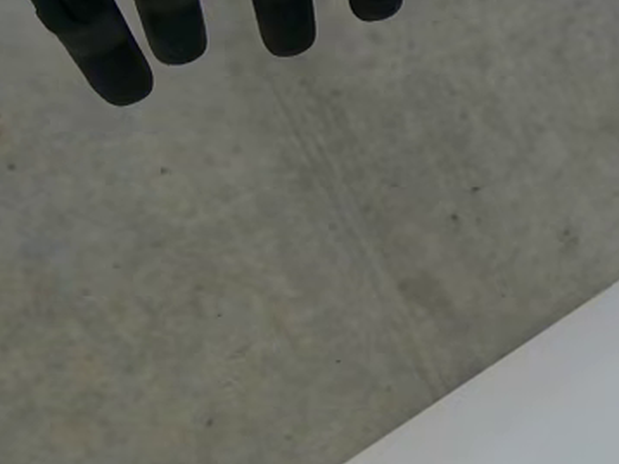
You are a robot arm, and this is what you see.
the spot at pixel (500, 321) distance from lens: 69 cm
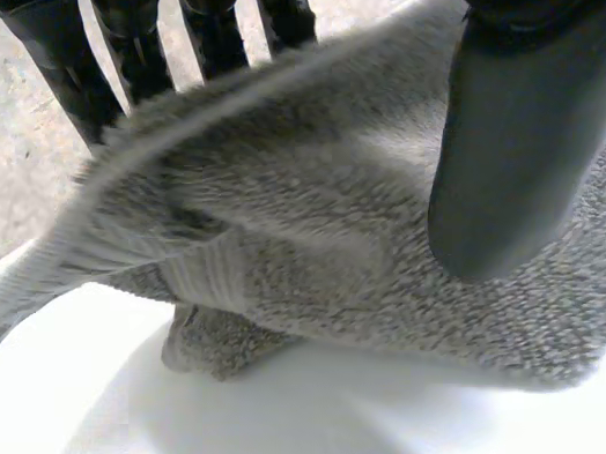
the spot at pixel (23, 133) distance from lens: 59 cm
